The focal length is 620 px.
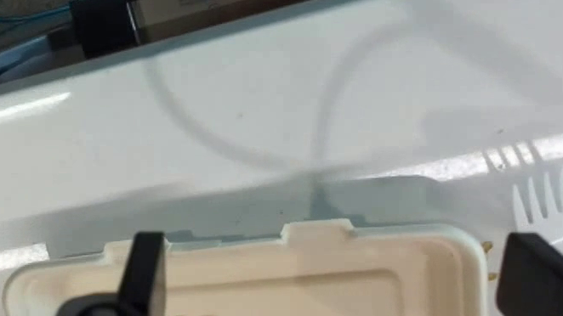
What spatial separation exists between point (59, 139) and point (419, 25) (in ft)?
0.57

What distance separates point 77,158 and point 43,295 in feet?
0.26

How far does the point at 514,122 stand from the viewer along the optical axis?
293 mm

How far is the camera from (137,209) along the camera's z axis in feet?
1.01

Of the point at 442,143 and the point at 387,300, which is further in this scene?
the point at 387,300

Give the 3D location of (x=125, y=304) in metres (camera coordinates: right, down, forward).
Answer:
(-0.031, 0.029, 0.118)

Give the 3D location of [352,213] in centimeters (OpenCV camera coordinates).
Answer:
(3.4, 2.7, 30.8)

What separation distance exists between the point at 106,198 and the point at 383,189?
13.6cm

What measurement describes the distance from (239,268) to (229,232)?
0.064ft

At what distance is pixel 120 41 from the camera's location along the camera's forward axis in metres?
0.40

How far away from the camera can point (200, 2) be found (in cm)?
40.0

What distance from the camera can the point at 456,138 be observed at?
0.969 ft

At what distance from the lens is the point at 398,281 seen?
318 mm

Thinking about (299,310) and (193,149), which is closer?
(193,149)

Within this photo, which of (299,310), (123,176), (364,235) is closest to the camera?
(364,235)

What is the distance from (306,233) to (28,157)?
142 millimetres

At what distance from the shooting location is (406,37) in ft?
0.92

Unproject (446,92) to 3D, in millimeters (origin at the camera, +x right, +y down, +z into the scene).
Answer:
(72, -29, 288)

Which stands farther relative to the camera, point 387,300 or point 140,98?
point 387,300

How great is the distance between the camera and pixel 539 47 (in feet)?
0.93

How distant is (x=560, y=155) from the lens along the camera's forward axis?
11.73 inches

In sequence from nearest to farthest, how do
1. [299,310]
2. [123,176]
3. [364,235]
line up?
[364,235], [123,176], [299,310]

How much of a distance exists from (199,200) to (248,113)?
51 mm
